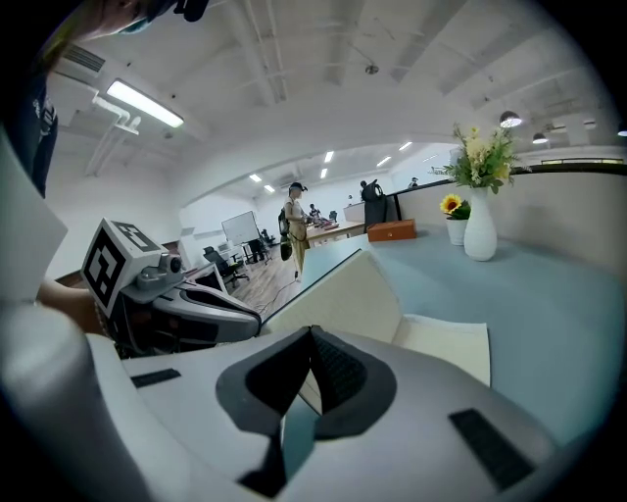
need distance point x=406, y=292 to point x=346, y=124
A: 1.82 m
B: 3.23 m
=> B
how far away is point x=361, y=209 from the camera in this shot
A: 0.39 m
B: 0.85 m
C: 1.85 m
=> C
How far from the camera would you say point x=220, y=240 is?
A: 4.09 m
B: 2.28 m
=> A
